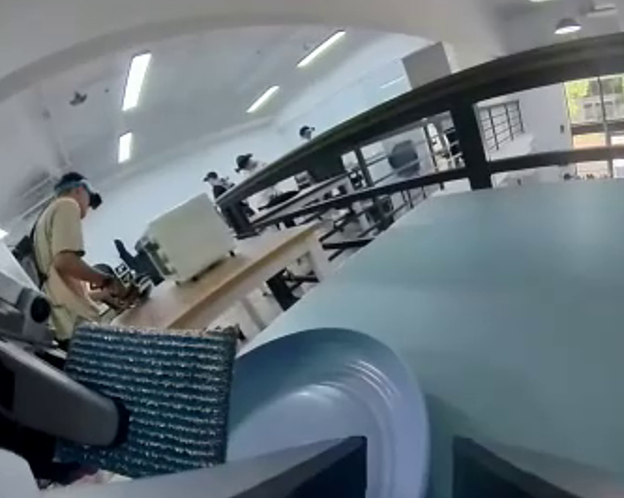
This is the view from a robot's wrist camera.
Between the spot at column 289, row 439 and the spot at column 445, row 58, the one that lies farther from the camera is the spot at column 445, row 58.
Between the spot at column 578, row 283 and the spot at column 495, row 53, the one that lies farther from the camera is the spot at column 495, row 53.
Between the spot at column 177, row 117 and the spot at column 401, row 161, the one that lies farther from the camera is the spot at column 177, row 117.
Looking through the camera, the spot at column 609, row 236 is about 0.7 ft away.
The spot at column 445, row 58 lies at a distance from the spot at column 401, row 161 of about 9.1 ft.
